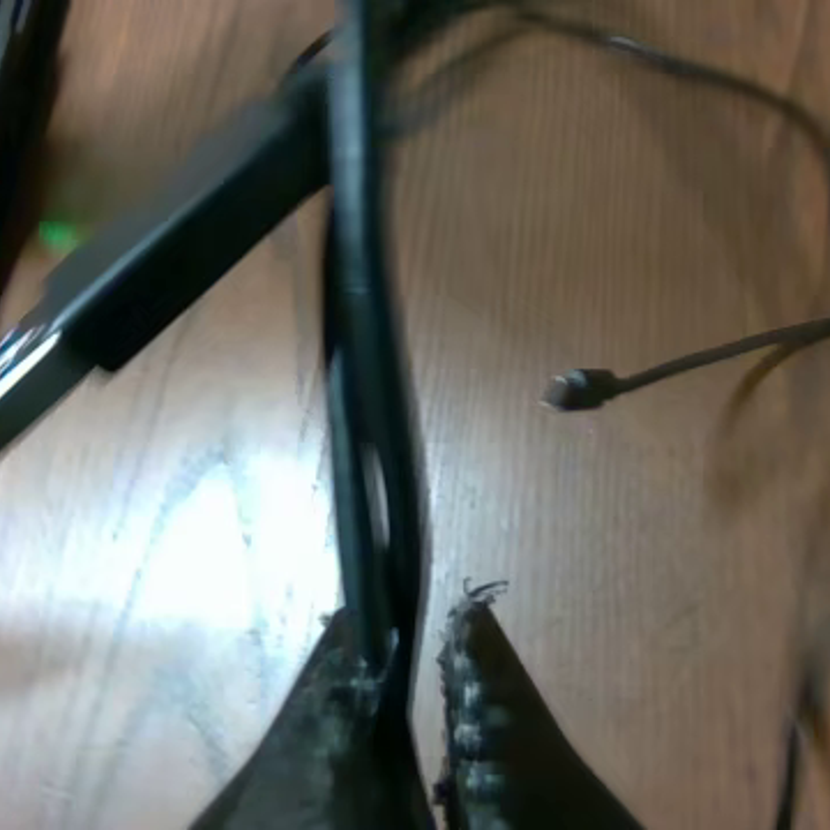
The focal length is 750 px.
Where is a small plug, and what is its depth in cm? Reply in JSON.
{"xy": [579, 390], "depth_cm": 27.4}
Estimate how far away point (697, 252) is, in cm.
27.5
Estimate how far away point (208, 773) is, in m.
0.278
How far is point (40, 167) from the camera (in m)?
0.424
